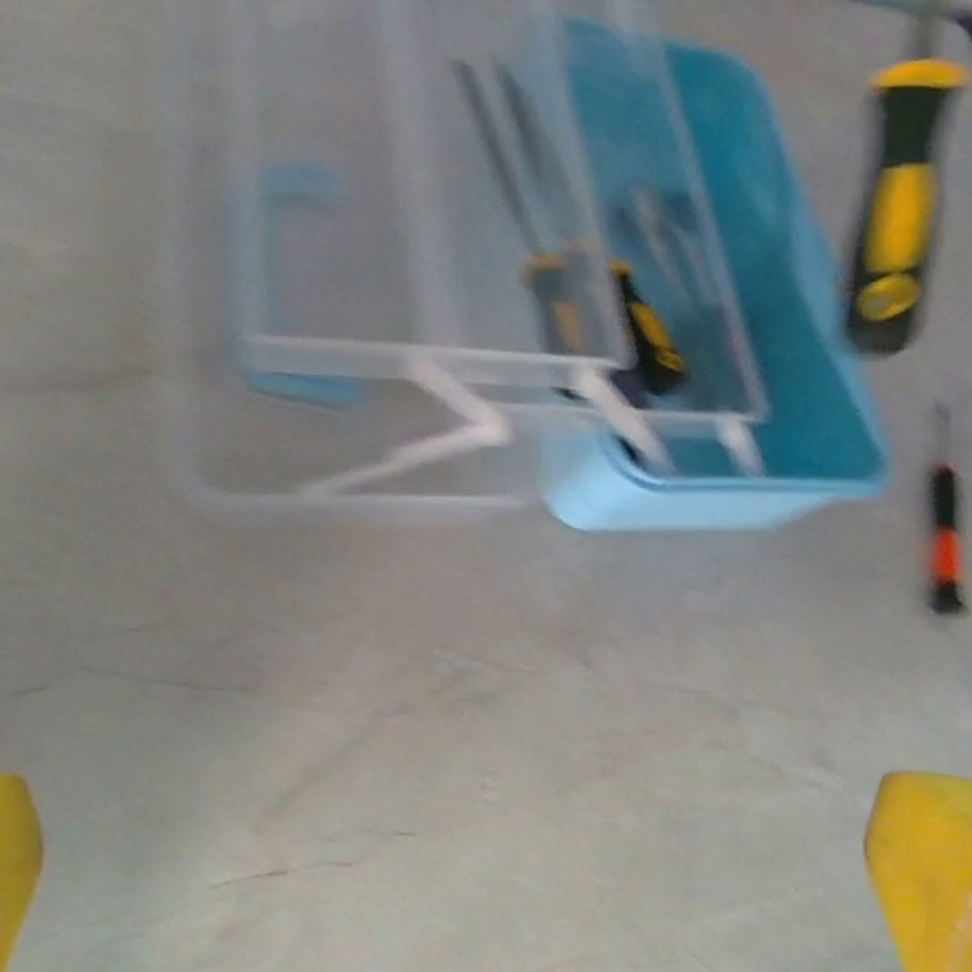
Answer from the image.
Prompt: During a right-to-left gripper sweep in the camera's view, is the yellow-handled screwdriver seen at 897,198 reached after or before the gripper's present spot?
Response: Before.

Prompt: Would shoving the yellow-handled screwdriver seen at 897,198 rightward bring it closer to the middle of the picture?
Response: No.

